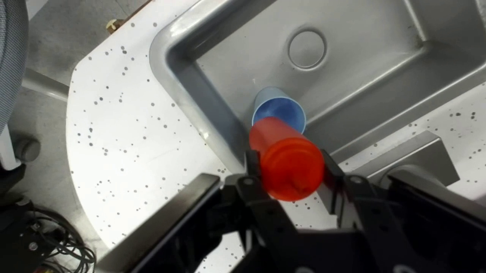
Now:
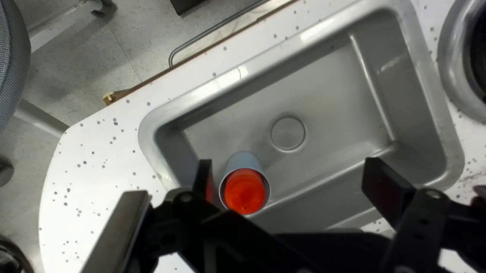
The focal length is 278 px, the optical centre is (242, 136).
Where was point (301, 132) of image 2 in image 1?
[321, 46]
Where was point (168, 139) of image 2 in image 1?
[182, 69]
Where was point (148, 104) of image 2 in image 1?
[154, 24]
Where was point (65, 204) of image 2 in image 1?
[91, 144]
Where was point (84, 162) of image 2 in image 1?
[100, 98]
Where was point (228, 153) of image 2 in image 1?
[245, 79]
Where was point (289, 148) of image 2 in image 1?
[311, 65]
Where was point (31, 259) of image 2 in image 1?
[74, 224]
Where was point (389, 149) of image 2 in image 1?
[421, 52]
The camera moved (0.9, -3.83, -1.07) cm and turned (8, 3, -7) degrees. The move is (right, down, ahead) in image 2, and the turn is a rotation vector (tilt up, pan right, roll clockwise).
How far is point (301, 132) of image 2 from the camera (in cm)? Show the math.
In image 1: (321, 46)
Lens distortion: small
Without the rotation = (321, 46) rotated by (-8, -3, 7) degrees = (311, 97)
Parallax in y = 97 - 132 = -35 px
Pixels from centre = 97 - 136 = -39 px
Depth = (focal length * move down - pixels from centre * move ahead) / parallax = (278 * (-3.83) - (-39) * (-1.07)) / (-35) = (-1064.74 - 41.73) / (-35) = -1106.47 / (-35) = 31.6 cm
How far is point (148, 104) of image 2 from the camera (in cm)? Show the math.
In image 1: (154, 24)
Lens distortion: small
Without the rotation = (154, 24) rotated by (-8, -3, 7) degrees = (154, 55)
Parallax in y = 55 - 104 = -49 px
Pixels from centre = 55 - 136 = -81 px
Depth = (focal length * move down - pixels from centre * move ahead) / parallax = (278 * (-3.83) - (-81) * (-1.07)) / (-49) = (-1064.74 - 86.67) / (-49) = -1151.41 / (-49) = 23.5 cm
